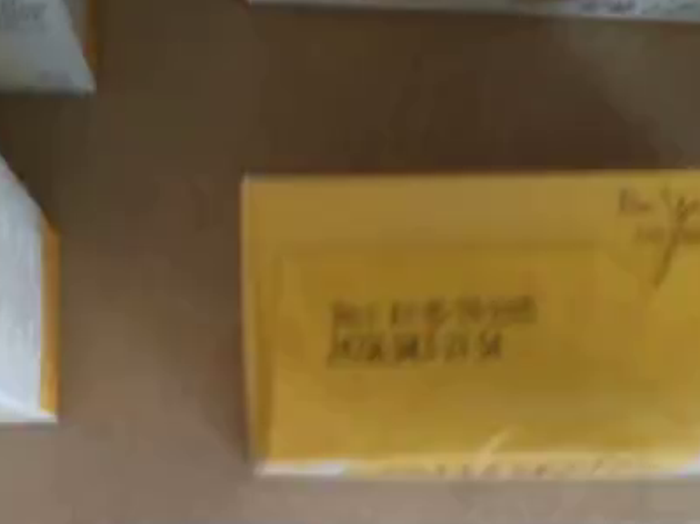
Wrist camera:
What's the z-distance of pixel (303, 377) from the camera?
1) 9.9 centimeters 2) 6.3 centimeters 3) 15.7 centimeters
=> 3) 15.7 centimeters
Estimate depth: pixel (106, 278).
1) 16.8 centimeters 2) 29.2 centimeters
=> 2) 29.2 centimeters
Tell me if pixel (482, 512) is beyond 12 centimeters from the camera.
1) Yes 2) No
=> 1) Yes
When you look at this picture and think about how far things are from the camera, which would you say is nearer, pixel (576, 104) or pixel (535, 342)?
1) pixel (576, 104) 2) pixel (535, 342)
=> 2) pixel (535, 342)
